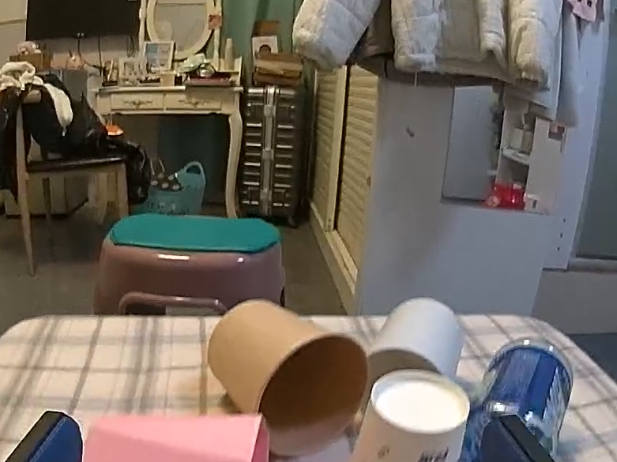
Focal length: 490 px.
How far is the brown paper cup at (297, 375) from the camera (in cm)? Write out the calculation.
True size ≈ 11.5 cm
Endpoints: (241, 304), (342, 432)
Size in the image = √((342 - 241)² + (432 - 304)²) = 163 px
Distance from the camera = focal length · true size / size in the image = 490 · 11.5 / 163 = 34.6 cm
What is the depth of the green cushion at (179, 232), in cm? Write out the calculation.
True size ≈ 31.0 cm
Endpoints: (111, 229), (279, 237)
Size in the image = √((279 - 111)² + (237 - 229)²) = 168 px
Distance from the camera = focal length · true size / size in the image = 490 · 31.0 / 168 = 90.4 cm
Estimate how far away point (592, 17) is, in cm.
103.0
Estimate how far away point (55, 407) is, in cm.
33.0
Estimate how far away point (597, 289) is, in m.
1.465
